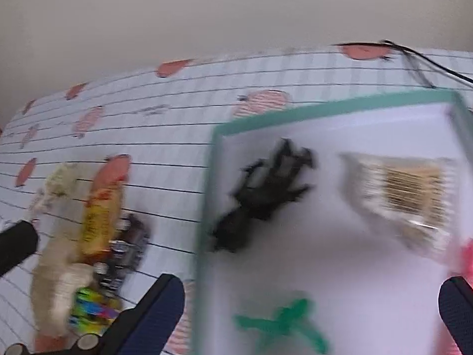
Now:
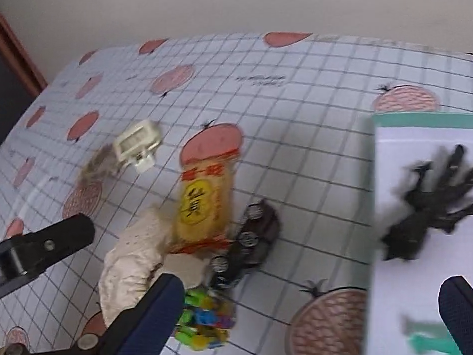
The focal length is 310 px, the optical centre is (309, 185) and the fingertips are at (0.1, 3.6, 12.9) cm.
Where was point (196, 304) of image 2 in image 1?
[88, 299]
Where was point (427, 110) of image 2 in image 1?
[275, 109]
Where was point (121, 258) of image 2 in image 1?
[43, 272]
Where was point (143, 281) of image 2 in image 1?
[57, 287]
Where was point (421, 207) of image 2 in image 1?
[245, 202]
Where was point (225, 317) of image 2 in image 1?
[111, 309]
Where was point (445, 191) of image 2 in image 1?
[276, 183]
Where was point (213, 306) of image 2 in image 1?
[102, 301]
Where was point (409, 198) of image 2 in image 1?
[238, 195]
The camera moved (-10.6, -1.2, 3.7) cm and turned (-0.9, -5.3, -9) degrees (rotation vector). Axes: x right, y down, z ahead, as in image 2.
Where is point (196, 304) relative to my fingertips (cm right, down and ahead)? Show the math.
In image 1: (88, 299)
Lens distortion: too large to triangulate
Depth: about 17.0 cm
Right of the camera: about -6.9 cm
Down from the camera: about 7.2 cm
Offset = (right, down, depth) - fingertips = (-6.9, 7.2, 17.0) - (0.1, 3.6, 12.9) = (-7.0, 3.6, 4.1) cm
Between the fingers? no
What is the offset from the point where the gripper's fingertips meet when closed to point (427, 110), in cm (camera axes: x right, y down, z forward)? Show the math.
In image 1: (275, 109)
Lens distortion: too large to triangulate
Depth: about 27.7 cm
Right of the camera: about 11.4 cm
Down from the camera: about -7.3 cm
Offset = (right, down, depth) - fingertips = (11.4, -7.3, 27.7) - (0.1, 3.6, 12.9) = (11.3, -10.9, 14.8) cm
Between the fingers? no
